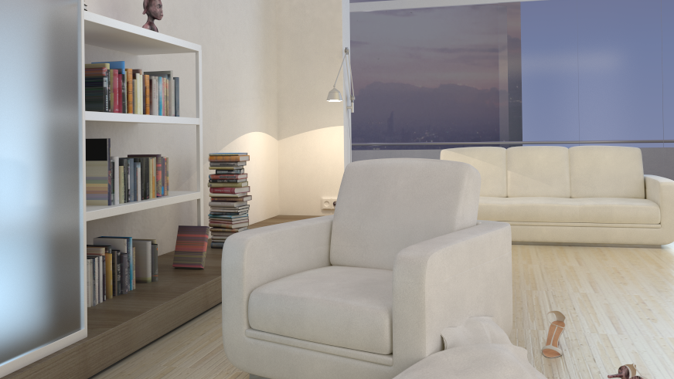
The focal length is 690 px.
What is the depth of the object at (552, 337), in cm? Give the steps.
Edge pixels: (556, 310), (551, 358)
Physical size ≈ 21.3 cm
Size in the image = √((556 - 551)² + (358 - 310)²) = 48 px
Depth = focal length · physical size / size in the image = 690 · 21.3 / 48 = 306.2 cm
